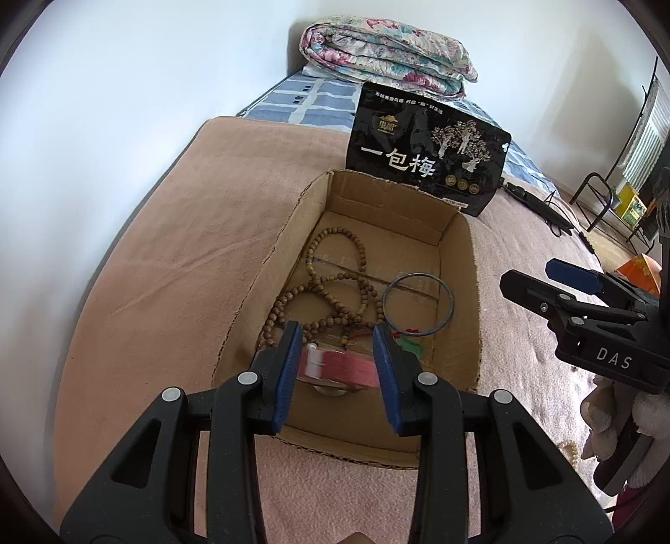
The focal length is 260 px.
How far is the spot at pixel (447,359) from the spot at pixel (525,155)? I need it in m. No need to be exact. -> 0.99 m.
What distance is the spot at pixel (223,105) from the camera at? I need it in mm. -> 469 mm.
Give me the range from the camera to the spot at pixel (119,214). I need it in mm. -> 255 mm.
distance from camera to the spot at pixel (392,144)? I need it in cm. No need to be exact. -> 33 cm.
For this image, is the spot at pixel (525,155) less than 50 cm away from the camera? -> Nope.
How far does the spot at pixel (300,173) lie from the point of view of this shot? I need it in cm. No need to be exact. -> 37 cm.
